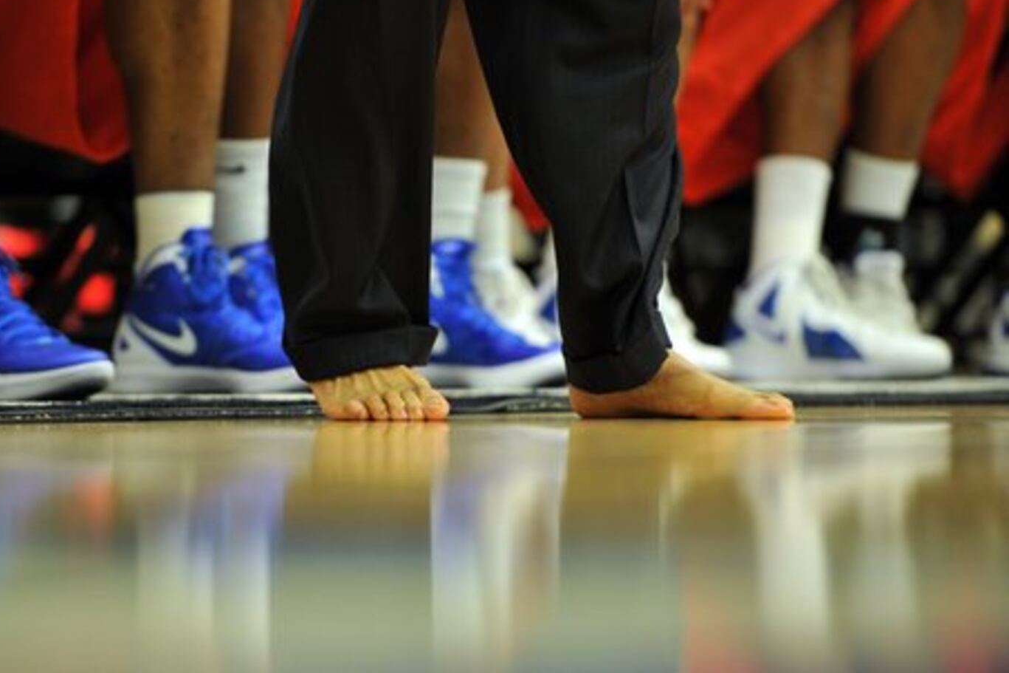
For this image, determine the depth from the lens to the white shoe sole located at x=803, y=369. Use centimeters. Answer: 457.4 centimeters
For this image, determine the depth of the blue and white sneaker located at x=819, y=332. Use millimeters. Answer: 4562 millimeters
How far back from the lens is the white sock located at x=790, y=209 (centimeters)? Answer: 460.6 centimeters
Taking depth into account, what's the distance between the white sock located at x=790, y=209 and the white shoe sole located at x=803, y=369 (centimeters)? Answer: 21.9 centimeters
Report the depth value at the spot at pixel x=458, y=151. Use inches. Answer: 163.8 inches
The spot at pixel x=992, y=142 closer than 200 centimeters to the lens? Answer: no
